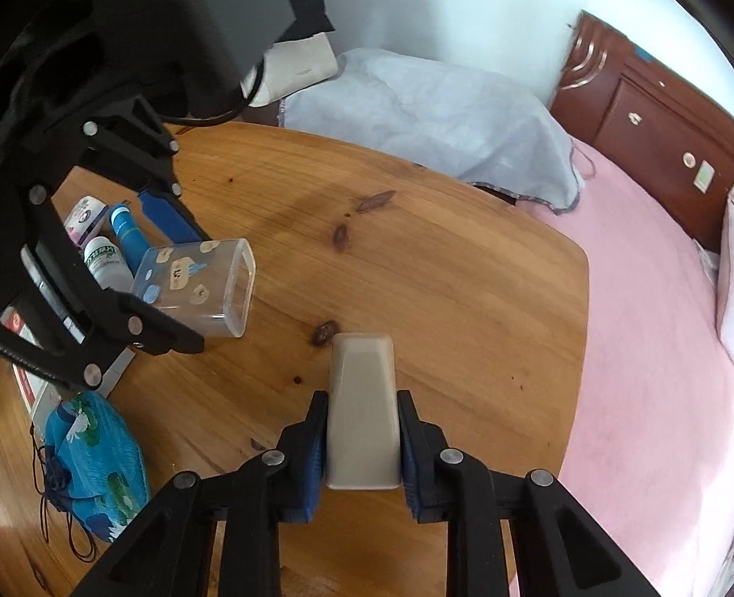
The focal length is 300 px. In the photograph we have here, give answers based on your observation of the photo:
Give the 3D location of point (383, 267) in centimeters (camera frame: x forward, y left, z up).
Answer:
(16.0, -0.9, 1.7)

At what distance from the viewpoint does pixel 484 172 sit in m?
0.450

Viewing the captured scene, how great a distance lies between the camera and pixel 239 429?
0.367ft

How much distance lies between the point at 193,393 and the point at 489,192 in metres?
0.525

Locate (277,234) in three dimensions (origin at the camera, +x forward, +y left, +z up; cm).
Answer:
(17.0, 5.3, 3.9)

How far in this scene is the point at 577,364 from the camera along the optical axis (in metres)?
0.135

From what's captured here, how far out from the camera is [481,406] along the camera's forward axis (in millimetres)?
122

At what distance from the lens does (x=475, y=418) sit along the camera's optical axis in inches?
4.69

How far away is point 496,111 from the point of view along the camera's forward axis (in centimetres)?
40.4

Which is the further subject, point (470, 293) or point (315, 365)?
point (470, 293)

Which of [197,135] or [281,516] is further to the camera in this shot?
[197,135]

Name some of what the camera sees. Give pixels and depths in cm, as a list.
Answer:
- desk [456, 295]: 15.3 cm
- beige case [363, 407]: 9.2 cm

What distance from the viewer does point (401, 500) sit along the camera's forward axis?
0.100 meters

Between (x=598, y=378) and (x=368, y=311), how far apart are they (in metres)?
0.289

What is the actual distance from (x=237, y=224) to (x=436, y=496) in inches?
7.04

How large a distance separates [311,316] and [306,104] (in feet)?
1.634

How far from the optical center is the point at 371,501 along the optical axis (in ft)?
0.326
